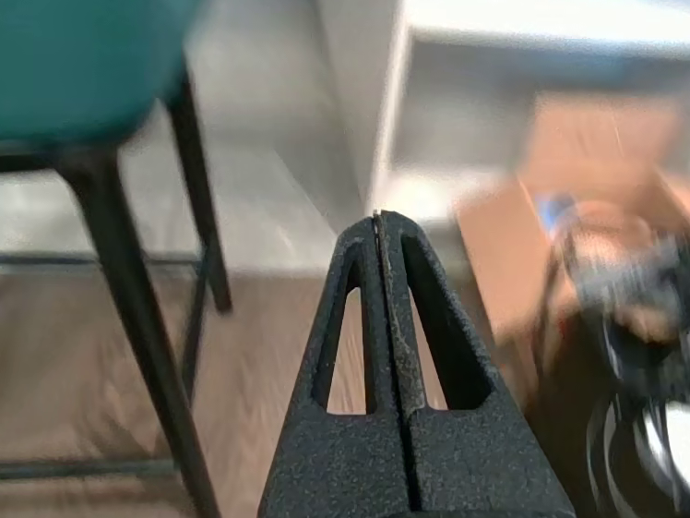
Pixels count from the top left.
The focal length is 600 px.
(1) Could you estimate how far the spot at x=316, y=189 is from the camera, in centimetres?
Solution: 127.9 cm
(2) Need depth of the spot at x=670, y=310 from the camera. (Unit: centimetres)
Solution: 67.0 cm
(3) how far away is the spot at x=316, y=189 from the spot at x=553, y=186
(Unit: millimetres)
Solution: 490 mm
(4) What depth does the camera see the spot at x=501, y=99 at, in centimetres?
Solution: 129.1 cm
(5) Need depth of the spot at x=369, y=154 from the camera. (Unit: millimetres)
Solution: 1029 mm
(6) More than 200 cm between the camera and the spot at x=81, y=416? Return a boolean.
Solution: False
